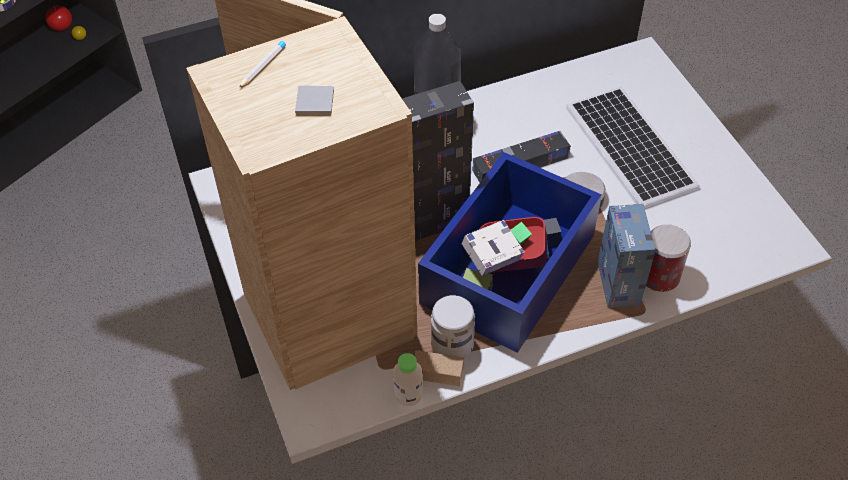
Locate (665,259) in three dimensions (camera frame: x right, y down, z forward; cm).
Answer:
(41.6, 3.4, 180.0)

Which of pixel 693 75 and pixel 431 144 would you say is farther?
pixel 693 75

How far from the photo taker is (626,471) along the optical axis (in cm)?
262.8

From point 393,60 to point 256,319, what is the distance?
634 mm

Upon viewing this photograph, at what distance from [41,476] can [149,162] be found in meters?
1.069

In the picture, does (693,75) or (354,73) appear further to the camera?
(693,75)

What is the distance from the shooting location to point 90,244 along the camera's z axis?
3089 millimetres

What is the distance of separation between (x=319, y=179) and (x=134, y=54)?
7.949ft

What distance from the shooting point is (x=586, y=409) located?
107.76 inches

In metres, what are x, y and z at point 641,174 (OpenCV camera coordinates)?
(0.422, -0.127, 2.030)

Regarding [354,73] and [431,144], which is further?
[431,144]

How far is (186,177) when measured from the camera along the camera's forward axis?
7.097ft

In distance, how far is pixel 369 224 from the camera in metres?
1.524

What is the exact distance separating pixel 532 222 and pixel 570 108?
35.5 centimetres

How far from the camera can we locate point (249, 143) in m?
1.365

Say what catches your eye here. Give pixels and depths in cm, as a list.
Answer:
- tile [314,100]: 140.1 cm
- pencil [263,63]: 144.6 cm

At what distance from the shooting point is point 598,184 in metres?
1.991

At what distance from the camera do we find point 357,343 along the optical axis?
1.747 metres
